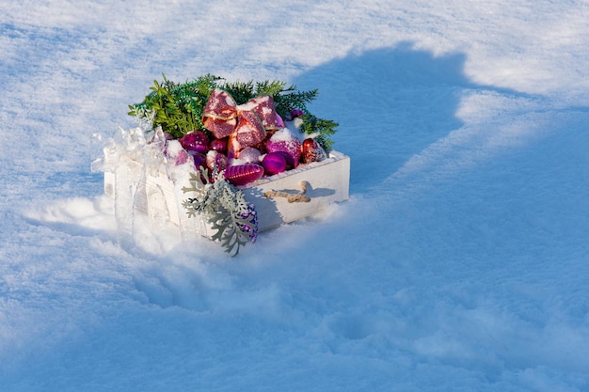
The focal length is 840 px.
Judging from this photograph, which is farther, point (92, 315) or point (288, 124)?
point (288, 124)

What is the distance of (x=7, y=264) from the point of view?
10.5 feet

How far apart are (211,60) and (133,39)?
69 cm

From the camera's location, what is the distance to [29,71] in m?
5.27

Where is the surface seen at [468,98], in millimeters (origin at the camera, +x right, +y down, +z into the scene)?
(990, -558, 4793)

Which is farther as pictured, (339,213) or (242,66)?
(242,66)

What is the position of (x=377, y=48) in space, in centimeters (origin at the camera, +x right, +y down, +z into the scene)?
(54, -96, 548)

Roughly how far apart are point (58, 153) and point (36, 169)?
8.6 inches

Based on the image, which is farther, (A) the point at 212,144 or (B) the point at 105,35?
(B) the point at 105,35

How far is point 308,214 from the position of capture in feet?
11.6

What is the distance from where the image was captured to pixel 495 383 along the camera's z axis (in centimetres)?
251

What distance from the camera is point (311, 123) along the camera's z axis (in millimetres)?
3639

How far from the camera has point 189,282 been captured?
10.1 ft

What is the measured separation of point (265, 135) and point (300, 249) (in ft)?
1.71

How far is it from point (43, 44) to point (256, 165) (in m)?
2.99

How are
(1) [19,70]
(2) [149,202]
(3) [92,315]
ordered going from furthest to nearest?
1. (1) [19,70]
2. (2) [149,202]
3. (3) [92,315]

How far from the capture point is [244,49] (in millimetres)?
5555

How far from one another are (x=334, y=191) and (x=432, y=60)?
2.09 metres

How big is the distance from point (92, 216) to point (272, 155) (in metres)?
0.84

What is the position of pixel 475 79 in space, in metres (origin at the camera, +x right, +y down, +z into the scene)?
(1.12, -0.72, 5.18)

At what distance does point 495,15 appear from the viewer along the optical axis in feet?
20.0

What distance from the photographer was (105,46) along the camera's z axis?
5.65 m

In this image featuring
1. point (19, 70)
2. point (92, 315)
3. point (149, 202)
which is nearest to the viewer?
point (92, 315)
